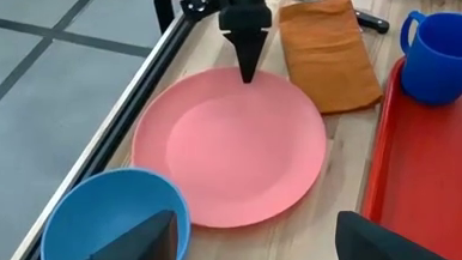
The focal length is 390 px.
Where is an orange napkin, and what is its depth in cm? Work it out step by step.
Location: (324, 48)
Edge pixels: (288, 69), (363, 44)
Size in the image = √((363 - 288)² + (69 - 44)²) = 79 px
True size ≈ 12.1 cm
Distance from the camera = focal length × true size / size in the image = 390 × 12.1 / 79 = 59.7 cm
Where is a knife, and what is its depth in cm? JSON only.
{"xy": [370, 22], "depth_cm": 62.3}
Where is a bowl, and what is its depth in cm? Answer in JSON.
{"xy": [120, 197], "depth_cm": 43.8}
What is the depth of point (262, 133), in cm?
52.5
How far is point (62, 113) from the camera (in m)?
1.749
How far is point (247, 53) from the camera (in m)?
0.533
